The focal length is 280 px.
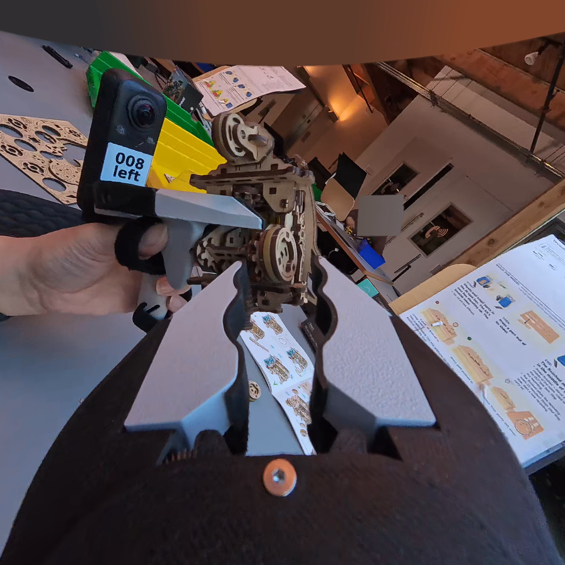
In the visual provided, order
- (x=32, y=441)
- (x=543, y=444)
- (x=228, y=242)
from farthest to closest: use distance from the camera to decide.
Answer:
1. (x=543, y=444)
2. (x=32, y=441)
3. (x=228, y=242)

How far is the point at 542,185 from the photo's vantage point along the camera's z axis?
3.746 m

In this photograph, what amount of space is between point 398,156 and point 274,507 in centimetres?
579.8

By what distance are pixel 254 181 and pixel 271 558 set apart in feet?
0.480

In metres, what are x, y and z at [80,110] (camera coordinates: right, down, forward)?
(-0.430, -0.365, 0.594)

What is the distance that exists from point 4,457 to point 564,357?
716 mm

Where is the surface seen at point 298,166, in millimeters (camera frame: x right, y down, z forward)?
(8, -58, 140)

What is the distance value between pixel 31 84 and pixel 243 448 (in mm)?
747

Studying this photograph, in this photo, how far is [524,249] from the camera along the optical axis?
1.844 ft

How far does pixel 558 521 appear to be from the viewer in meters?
3.448

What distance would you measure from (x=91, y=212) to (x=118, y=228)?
54 millimetres

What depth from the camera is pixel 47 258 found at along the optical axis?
190 mm

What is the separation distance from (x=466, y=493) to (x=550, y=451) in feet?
1.916

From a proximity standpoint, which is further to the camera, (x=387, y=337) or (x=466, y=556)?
(x=387, y=337)

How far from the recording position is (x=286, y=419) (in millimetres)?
391

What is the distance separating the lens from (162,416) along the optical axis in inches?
2.53

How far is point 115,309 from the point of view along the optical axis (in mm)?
226

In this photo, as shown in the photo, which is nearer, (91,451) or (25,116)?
(91,451)

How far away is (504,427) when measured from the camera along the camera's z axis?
17.99 inches

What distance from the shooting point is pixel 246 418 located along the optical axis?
0.332m

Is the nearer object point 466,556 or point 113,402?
point 466,556

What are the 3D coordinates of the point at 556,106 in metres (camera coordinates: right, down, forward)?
(3.259, -2.092, 3.299)

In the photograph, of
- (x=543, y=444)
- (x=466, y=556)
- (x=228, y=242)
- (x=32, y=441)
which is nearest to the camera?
(x=466, y=556)
